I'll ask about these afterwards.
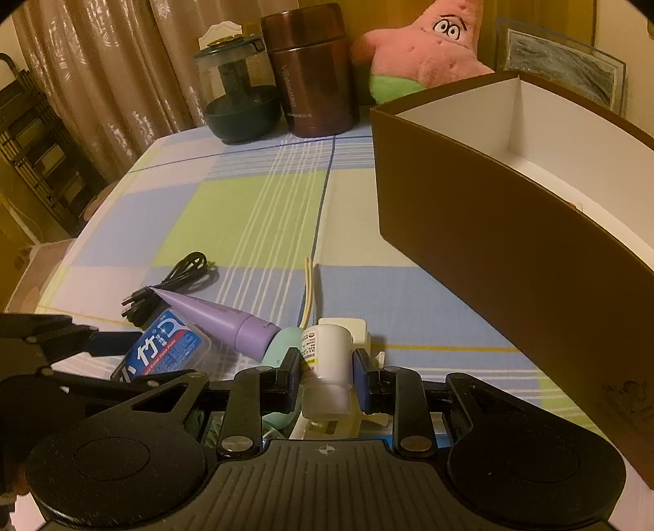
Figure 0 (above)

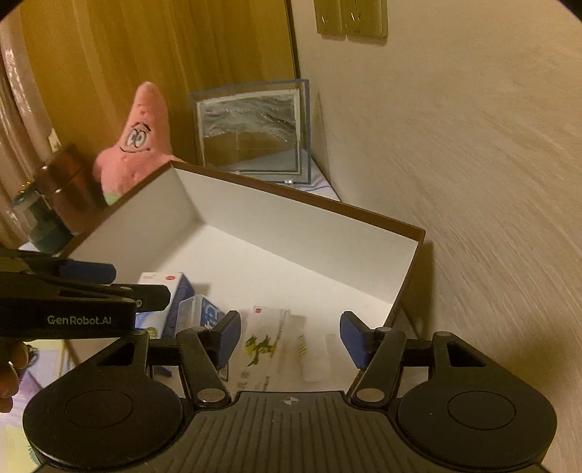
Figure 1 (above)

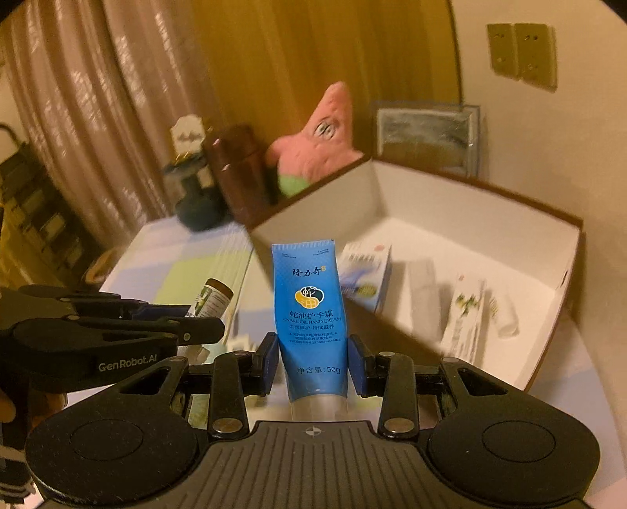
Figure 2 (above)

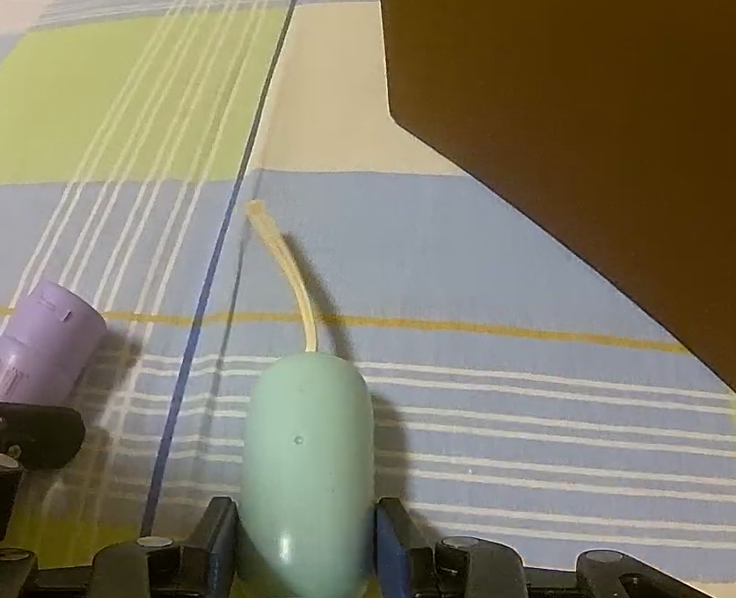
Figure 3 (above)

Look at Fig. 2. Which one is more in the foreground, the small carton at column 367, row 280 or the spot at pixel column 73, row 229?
the small carton at column 367, row 280
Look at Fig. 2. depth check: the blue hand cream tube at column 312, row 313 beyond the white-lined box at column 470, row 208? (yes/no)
no
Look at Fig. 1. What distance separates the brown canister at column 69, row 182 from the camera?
around 36.4 centimetres
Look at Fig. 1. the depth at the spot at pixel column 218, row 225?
around 39.3 centimetres
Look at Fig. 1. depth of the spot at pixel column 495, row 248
around 13.1 centimetres
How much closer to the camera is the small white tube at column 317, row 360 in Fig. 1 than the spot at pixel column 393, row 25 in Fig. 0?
7.0 centimetres
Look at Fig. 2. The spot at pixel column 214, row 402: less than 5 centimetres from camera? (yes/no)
no
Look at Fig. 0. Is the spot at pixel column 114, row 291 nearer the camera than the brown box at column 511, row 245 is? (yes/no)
no
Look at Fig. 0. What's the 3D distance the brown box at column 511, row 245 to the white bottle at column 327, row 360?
around 11.2 centimetres
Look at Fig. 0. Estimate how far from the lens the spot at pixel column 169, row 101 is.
around 114.7 centimetres
